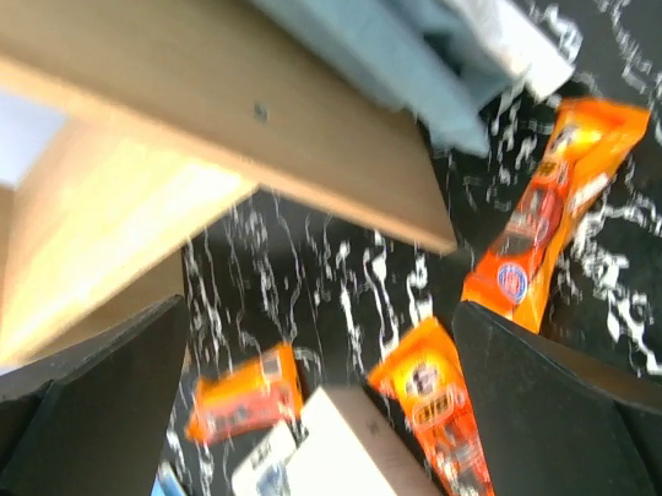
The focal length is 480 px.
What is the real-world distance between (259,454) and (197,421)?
0.098 m

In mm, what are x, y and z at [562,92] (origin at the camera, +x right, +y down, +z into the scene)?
(174, -117, 362)

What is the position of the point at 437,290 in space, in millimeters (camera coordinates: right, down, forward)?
(88, 36, 400)

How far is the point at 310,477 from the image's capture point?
40.4 cm

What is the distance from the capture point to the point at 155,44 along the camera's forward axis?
0.745 ft

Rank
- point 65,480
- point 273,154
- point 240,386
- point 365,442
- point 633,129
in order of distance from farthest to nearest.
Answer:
point 240,386, point 365,442, point 633,129, point 273,154, point 65,480

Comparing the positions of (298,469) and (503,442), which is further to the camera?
(298,469)

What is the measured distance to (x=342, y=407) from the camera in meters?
0.383

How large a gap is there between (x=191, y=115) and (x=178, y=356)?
12.7 cm

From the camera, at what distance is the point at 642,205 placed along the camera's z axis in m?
0.314

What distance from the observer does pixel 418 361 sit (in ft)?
1.221

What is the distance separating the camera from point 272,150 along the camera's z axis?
0.844 ft

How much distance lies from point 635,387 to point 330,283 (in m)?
0.401

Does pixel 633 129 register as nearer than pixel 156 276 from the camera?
Yes

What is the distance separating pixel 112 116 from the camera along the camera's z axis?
19.6 centimetres

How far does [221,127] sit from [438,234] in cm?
20.0

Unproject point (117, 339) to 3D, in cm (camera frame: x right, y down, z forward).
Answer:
(-4.8, 2.0, 10.5)

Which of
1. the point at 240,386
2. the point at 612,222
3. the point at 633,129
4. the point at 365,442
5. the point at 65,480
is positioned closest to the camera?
the point at 65,480

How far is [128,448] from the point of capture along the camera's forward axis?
0.348ft

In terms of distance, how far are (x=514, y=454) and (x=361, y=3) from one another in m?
0.180

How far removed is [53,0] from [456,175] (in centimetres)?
31.0

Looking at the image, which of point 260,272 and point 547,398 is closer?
point 547,398

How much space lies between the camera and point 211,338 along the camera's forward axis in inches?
23.10
